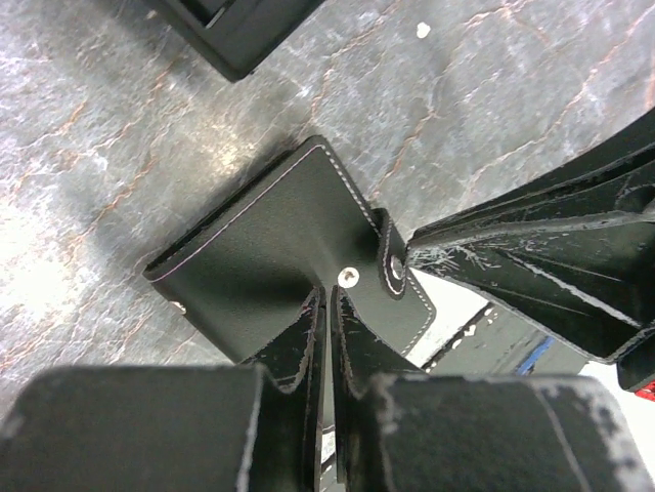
Give the depth of the point at (110, 134) relative to the camera. Answer in millimeters.
The z-distance from the camera to the point at (110, 134) is 128 mm.
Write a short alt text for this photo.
Black gripper fingers reach toward a stitched black case with a snap strap on a grey veined surface.
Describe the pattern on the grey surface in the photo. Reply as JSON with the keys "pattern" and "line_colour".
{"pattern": "marble-like veins", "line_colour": "reddish brown"}
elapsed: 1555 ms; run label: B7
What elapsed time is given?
1555 ms
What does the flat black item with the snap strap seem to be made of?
It seems to be made of leather or a leather-like material.
